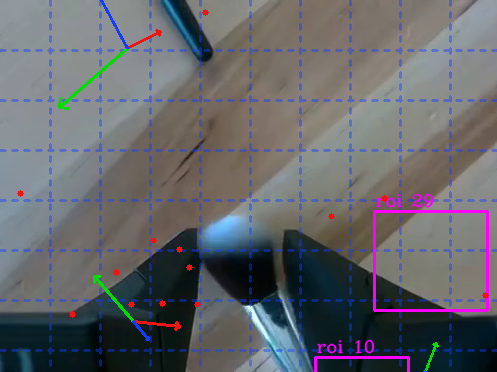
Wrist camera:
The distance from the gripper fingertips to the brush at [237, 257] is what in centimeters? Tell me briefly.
0.7 centimetres.
